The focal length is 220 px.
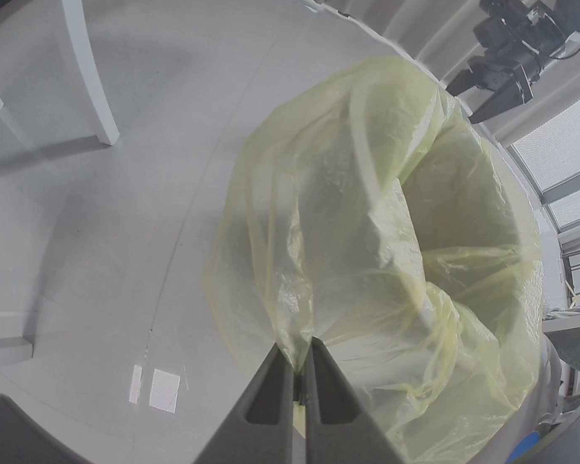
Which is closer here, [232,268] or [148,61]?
[232,268]

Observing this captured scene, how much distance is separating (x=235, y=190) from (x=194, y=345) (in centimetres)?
22.5

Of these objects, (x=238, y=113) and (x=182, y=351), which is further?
(x=238, y=113)

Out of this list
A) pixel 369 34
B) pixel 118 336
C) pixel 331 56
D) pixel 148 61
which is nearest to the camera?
pixel 118 336

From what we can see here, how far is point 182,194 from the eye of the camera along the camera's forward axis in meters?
0.293

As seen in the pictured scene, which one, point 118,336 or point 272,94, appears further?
point 272,94

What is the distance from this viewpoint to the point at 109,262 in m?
0.232

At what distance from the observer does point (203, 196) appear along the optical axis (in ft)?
0.997

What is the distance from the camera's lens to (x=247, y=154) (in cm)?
34.1

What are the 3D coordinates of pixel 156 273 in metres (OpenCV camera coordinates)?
(-0.173, 0.054, 0.252)

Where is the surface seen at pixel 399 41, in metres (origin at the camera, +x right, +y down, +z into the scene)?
(0.579, -1.001, 0.814)

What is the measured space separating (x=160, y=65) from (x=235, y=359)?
562 mm

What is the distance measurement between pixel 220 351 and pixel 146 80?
49.4 cm

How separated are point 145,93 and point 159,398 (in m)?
0.489

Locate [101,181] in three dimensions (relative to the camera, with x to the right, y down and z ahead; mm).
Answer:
(-279, -73, 251)

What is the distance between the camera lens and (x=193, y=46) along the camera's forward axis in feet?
1.268

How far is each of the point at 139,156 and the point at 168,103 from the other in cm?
12.5

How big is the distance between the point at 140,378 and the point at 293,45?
0.827m

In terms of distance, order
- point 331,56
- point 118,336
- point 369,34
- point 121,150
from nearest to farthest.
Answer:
point 118,336 → point 121,150 → point 331,56 → point 369,34

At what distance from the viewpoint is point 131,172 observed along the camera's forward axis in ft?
0.893

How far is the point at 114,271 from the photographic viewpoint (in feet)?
0.759

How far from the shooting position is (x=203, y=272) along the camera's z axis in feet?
0.899

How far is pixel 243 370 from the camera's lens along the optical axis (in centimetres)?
25.1
